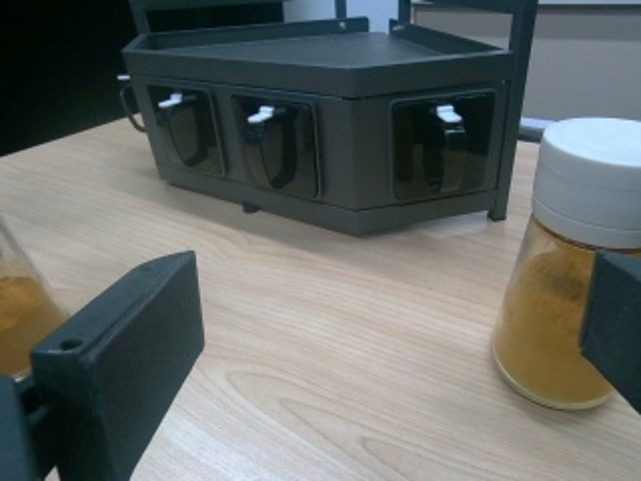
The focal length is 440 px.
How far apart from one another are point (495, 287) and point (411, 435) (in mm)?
129

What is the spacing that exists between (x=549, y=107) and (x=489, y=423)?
1.529 m

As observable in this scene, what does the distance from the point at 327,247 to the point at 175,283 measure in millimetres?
280

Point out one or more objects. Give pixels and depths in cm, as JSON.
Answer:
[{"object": "dark corner rack", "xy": [329, 111], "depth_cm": 30.9}]

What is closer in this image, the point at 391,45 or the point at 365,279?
the point at 365,279

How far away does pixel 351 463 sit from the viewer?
0.656 ft

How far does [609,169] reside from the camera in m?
0.144

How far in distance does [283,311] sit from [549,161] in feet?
0.647

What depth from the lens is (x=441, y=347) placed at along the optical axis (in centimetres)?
25.2

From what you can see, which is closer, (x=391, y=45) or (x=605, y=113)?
(x=391, y=45)

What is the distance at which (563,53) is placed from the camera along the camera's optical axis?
1.334 meters

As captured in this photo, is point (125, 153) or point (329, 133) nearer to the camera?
point (329, 133)

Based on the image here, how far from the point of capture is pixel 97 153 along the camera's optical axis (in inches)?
23.33

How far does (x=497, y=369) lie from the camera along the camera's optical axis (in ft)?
0.759

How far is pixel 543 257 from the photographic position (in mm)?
180

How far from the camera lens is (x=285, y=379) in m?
0.249

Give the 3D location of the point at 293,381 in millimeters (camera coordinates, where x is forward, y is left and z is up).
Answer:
(247, 15, -80)

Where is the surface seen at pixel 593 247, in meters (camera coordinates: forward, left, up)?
(0.162, -0.107, -0.003)
